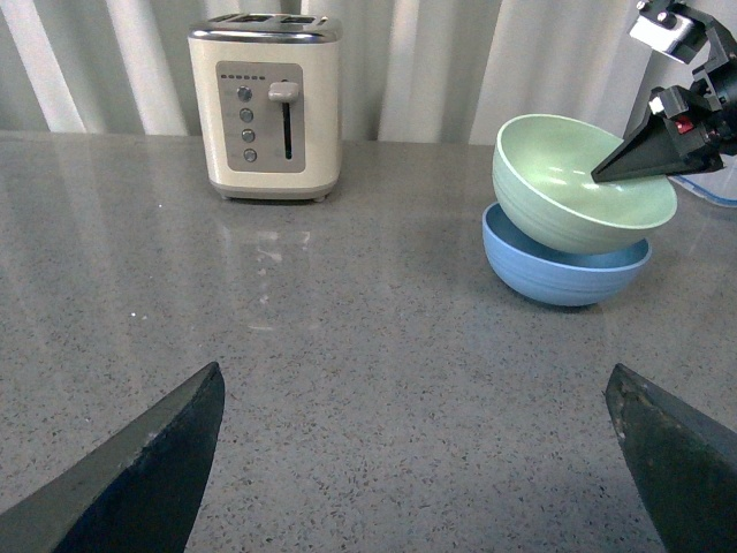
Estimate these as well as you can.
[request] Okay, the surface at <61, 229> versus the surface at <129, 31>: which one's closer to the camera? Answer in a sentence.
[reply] The surface at <61, 229> is in front.
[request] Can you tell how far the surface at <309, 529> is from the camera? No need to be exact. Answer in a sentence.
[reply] The camera is 216 mm from the surface at <309, 529>.
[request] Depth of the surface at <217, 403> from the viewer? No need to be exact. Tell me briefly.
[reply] 96 mm, roughly.
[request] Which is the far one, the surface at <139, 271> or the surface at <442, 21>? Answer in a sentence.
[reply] The surface at <442, 21> lies farther out.
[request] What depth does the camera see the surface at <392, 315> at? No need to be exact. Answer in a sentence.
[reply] That's 360 mm.
